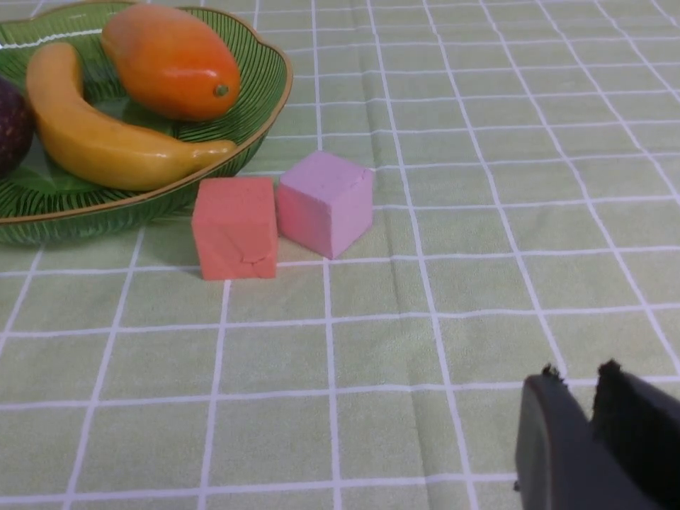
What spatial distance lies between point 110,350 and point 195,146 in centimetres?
13.1

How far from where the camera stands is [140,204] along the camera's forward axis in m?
0.31

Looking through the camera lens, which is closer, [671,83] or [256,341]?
[256,341]

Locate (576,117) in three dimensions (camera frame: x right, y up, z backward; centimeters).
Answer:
(15.4, 8.9, -42.6)

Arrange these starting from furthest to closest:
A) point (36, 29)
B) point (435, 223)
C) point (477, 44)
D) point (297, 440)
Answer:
1. point (477, 44)
2. point (36, 29)
3. point (435, 223)
4. point (297, 440)

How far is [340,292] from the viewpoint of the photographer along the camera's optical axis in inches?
12.14

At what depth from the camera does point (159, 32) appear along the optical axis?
38.9 cm

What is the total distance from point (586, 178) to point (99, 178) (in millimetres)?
276

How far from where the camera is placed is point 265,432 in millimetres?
252

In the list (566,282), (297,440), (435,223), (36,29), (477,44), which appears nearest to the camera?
(297,440)

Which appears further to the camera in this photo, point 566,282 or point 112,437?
point 566,282

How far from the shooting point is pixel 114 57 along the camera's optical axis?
41.0 cm

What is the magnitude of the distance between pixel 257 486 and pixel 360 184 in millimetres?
151

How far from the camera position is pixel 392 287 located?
1.019 ft

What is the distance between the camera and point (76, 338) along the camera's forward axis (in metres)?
0.29

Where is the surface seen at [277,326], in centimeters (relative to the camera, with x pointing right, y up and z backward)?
(-2.9, -3.3, -29.2)

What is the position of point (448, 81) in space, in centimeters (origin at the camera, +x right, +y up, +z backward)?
(7.8, 12.4, -46.6)

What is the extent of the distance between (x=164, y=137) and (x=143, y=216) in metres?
0.06

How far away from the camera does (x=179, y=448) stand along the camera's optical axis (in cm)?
24.7

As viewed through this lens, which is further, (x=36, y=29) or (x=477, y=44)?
(x=477, y=44)

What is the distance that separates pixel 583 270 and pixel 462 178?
9.1 centimetres

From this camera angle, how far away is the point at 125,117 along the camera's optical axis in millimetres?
428

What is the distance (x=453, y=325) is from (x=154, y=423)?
136 mm
